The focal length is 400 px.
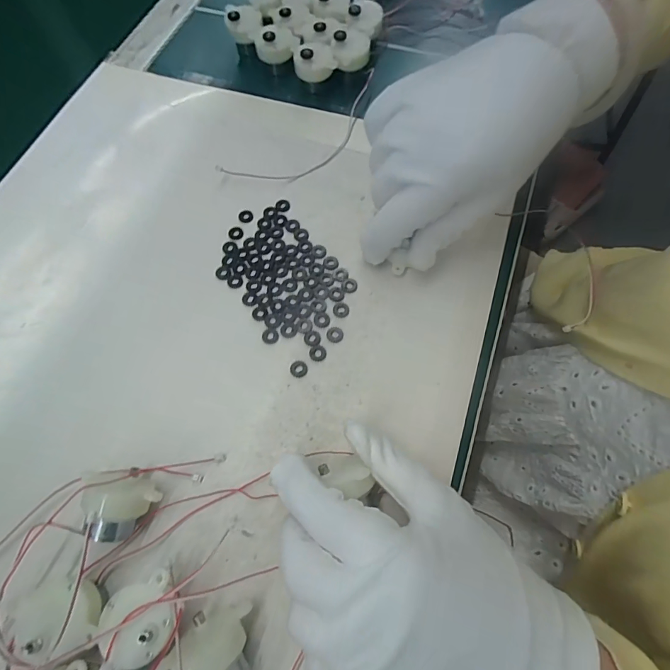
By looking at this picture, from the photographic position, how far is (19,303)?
0.890 ft

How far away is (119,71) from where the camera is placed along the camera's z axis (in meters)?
0.354

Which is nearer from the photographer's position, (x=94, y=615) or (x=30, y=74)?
(x=94, y=615)

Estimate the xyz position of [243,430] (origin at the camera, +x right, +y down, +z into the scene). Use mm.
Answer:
(-54, 57, 235)

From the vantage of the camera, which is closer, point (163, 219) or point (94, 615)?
point (94, 615)

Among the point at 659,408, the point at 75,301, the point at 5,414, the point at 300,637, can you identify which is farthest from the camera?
the point at 75,301

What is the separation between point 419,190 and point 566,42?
0.303 feet

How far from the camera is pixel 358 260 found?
0.273 m

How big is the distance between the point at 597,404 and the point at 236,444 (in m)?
0.221

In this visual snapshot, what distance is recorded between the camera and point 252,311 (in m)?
0.262

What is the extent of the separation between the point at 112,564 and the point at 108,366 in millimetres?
114

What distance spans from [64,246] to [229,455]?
0.199 m

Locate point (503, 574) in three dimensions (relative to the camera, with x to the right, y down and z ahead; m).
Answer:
(0.069, 0.098, 0.163)

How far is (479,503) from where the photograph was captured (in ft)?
1.148

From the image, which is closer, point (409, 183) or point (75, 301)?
point (409, 183)

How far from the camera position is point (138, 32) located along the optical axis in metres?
0.373

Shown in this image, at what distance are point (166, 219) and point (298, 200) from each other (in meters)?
0.098

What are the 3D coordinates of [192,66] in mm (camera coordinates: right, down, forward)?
(-129, -244, 360)

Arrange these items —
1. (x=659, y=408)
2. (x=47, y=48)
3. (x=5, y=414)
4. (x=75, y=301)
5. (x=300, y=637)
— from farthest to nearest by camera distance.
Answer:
(x=47, y=48) > (x=75, y=301) > (x=5, y=414) > (x=659, y=408) > (x=300, y=637)

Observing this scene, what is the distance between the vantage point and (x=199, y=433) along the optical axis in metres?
0.235

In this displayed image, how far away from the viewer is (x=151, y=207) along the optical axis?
0.296 m

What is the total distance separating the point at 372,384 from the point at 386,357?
0.79 inches

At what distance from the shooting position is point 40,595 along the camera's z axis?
0.613ft
